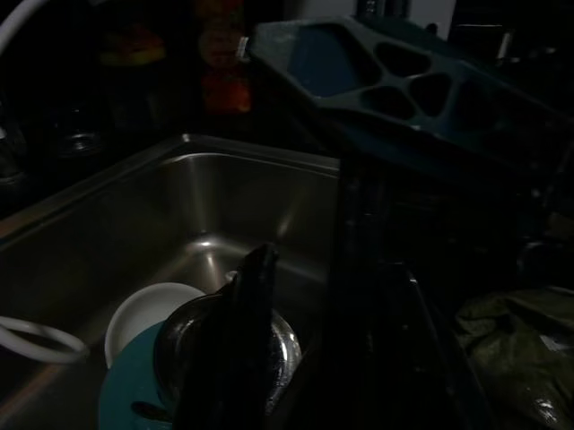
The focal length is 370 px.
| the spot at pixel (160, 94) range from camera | 59.2 cm |
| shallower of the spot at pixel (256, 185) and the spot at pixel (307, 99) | The spot at pixel (307, 99) |
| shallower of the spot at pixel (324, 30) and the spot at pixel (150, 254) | The spot at pixel (324, 30) |
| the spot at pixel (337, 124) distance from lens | 7.4 cm |
